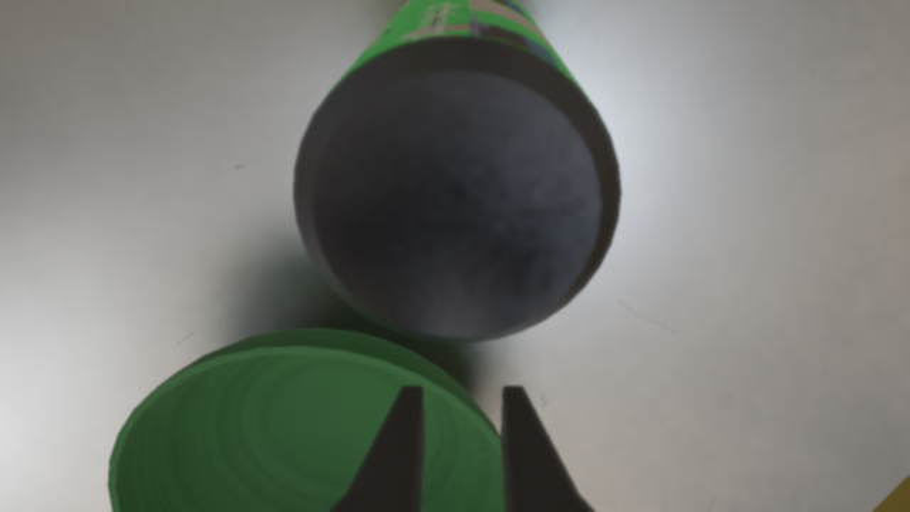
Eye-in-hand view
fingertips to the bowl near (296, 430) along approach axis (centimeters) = 13.6
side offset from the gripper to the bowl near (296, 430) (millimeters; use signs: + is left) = 74
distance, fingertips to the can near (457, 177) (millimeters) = 40
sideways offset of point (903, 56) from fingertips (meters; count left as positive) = -0.147
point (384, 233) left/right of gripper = left
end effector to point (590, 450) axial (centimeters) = 13.8
